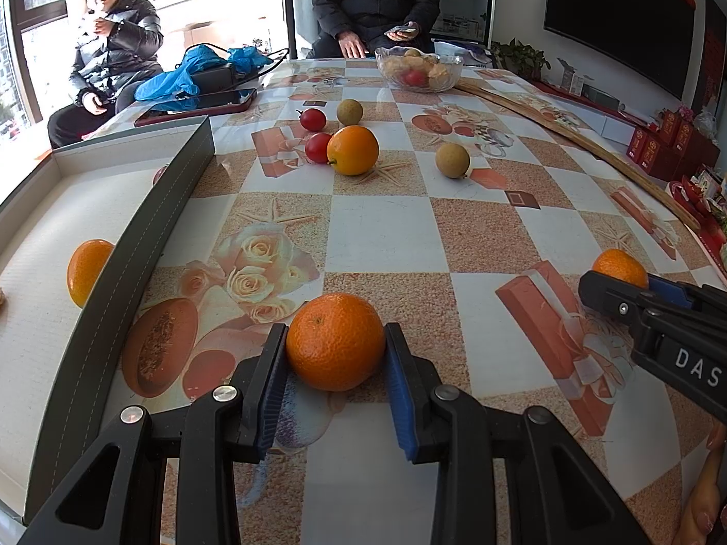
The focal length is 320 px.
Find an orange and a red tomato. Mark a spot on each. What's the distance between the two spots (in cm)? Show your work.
Orange: at (335, 345), depth ≈ 9.8 cm
Red tomato: at (317, 143), depth ≈ 22.1 cm
Gap in the image plane ≈ 11.0 cm
Depth gap = 22.1 − 9.8 = 12.3 cm
Distance = √(gap in the image plane² + depth gap²) = √(11.0² + 12.3²) = 16.5 cm
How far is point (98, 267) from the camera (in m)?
0.12
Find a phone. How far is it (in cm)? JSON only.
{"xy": [223, 101], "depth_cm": 34.7}
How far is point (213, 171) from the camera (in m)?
0.23
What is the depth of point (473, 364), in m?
0.12
